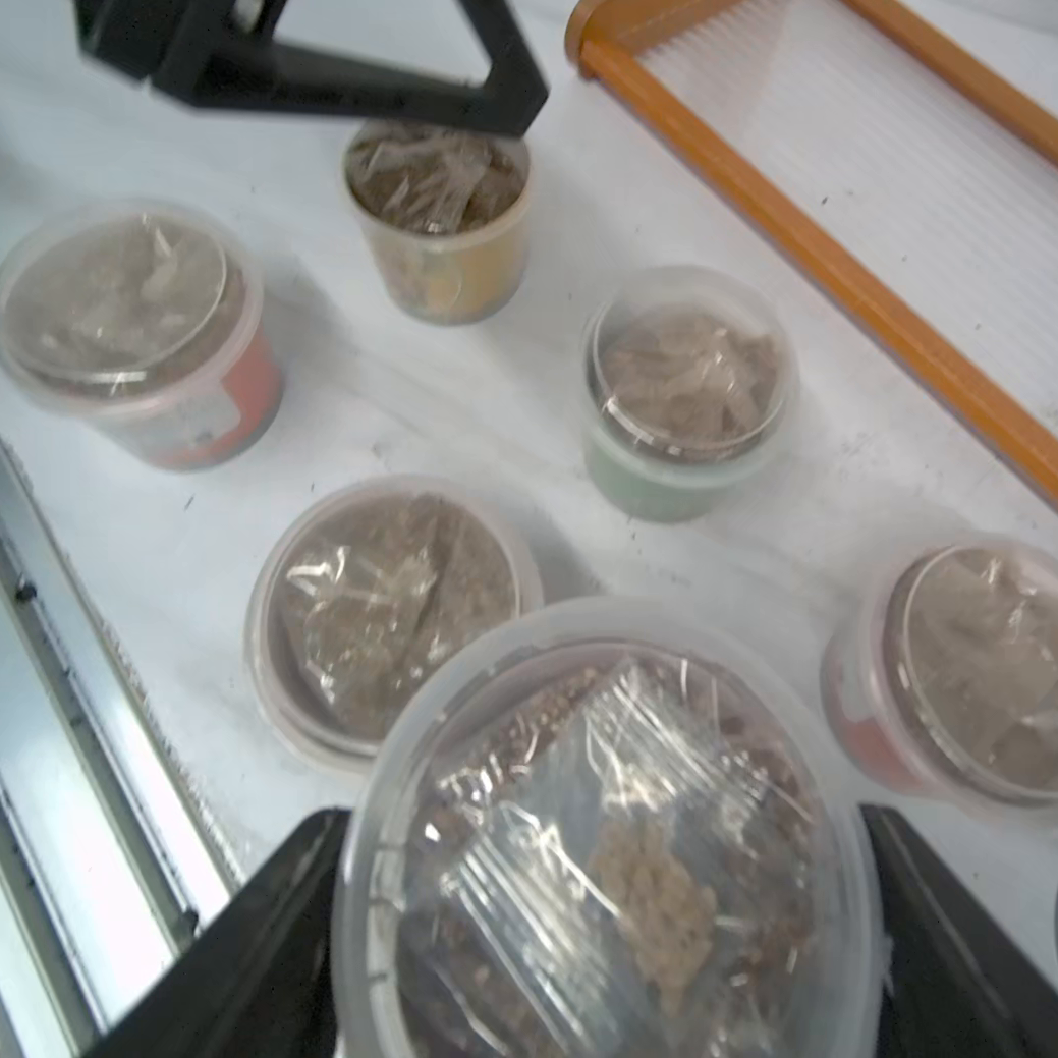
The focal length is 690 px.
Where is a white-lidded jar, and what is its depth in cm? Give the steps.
Position in the image: (123, 310)
Opposite edges: (93, 425), (203, 215)
Span in the image = √((203 − 93)² + (425 − 215)²) = 237 px
Actual span ≈ 7.8 cm
Distance from the camera = focal length × actual span ÷ span in the image = 690 × 7.8 ÷ 237 = 22.7 cm
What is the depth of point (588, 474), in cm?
28.4
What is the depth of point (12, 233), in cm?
30.8
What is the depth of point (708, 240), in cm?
35.2
